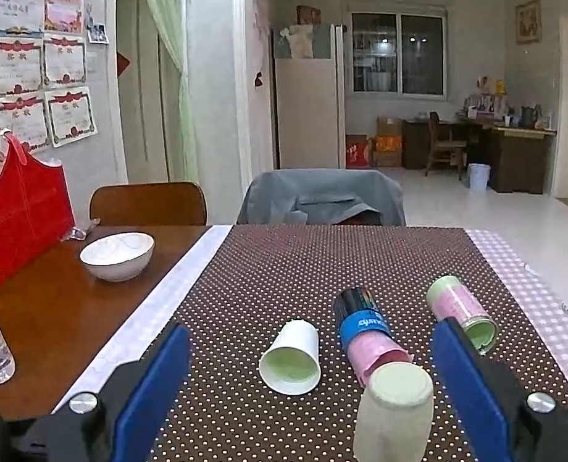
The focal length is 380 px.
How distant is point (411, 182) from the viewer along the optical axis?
13.540 ft

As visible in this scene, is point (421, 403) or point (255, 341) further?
point (255, 341)

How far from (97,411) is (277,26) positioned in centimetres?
437.7

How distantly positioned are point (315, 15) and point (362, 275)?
13.359ft

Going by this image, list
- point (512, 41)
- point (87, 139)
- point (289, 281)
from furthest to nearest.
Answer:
point (512, 41) → point (87, 139) → point (289, 281)

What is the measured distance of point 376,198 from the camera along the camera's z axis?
1.149 m

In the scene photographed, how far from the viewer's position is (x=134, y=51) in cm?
218.8

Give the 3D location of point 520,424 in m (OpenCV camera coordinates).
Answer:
(0.051, 0.043, 0.064)

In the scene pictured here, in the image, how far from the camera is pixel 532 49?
3.520m

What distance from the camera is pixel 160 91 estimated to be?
7.594 feet

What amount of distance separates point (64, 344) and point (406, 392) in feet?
1.702

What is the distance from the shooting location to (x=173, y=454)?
34.6 cm

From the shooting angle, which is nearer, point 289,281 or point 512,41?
point 289,281

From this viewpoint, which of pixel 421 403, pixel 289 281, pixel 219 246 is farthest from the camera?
pixel 219 246

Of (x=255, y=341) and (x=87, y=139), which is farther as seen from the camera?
(x=87, y=139)

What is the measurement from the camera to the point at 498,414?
6.6 centimetres

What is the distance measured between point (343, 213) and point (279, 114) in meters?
3.071

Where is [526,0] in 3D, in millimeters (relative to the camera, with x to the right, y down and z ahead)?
(2975, -2885, 3363)

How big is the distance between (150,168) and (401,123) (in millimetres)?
3600

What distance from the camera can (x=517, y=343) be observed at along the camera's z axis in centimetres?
46.7

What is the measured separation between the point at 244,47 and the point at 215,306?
218.2cm

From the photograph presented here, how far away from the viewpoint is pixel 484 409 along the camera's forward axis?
0.235 feet

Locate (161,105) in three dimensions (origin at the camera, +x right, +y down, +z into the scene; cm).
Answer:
(-82.5, -82.6, 235.2)
